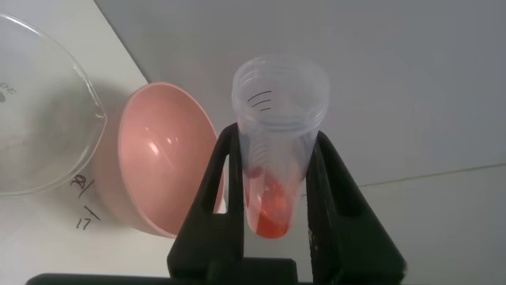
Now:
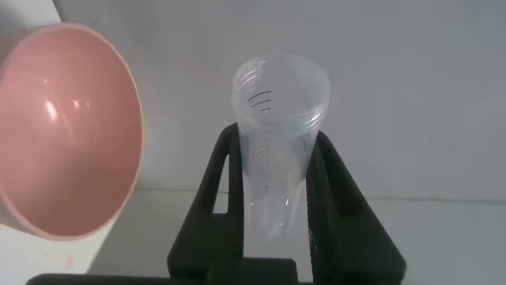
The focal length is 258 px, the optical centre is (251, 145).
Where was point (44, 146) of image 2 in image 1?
[155, 175]
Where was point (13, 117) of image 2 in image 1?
[133, 158]
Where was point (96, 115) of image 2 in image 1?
[184, 145]
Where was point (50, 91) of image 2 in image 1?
[151, 135]
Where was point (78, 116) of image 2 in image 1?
[172, 149]
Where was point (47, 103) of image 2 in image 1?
[151, 144]
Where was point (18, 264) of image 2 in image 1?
[156, 266]
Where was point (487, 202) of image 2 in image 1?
out of view
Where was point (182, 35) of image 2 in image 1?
[231, 65]
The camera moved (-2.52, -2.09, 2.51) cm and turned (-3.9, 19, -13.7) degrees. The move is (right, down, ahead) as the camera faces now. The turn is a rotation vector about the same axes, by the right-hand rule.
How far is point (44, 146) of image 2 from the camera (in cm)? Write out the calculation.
Match in image 1: (155, 175)
Lens distortion: small
Without the rotation = (155, 175) rotated by (3.9, -19, 13.7) degrees = (37, 122)
Shift in y = 122 - 146 = -24 px
Pixels from centre = 122 - 145 = -23 px
Depth = (focal length · move down - pixels from centre · move ahead) / shift = (258 · (-2.09) - (-23) · 2.51) / (-24) = (-539.22 - (-57.73)) / (-24) = -481.49 / (-24) = 20.1 cm
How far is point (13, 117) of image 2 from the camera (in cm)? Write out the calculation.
Match in image 1: (133, 158)
Lens distortion: small
Without the rotation = (133, 158) rotated by (3.9, -19, 13.7) degrees = (9, 94)
Shift in y = 94 - 117 = -23 px
Pixels from centre = 94 - 145 = -51 px
Depth = (focal length · move down - pixels from centre · move ahead) / shift = (258 · (-2.09) - (-51) · 2.51) / (-23) = (-539.22 - (-128.01)) / (-23) = -411.21 / (-23) = 17.9 cm
